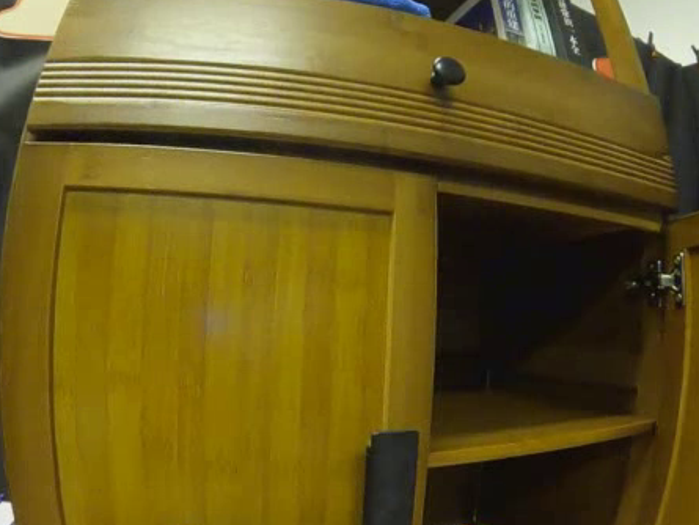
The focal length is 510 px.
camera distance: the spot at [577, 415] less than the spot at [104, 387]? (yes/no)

no

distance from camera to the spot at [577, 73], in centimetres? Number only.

39.8

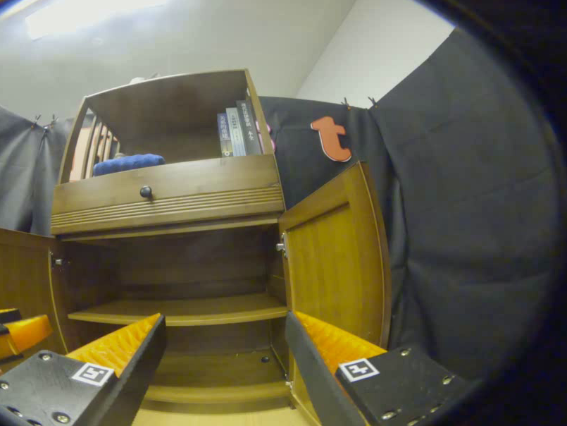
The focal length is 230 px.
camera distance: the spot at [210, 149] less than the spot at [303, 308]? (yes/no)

no

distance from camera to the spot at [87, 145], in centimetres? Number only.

51.9

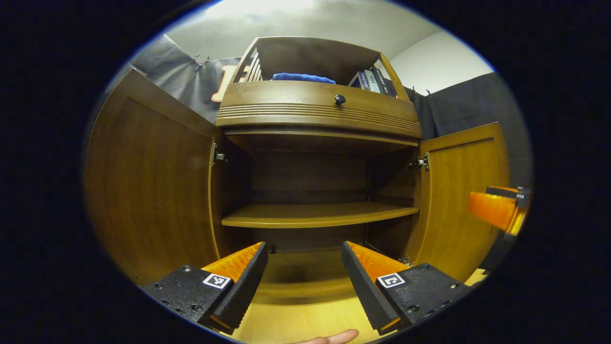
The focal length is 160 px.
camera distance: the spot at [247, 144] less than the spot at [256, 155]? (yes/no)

yes

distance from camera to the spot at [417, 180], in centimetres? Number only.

36.2

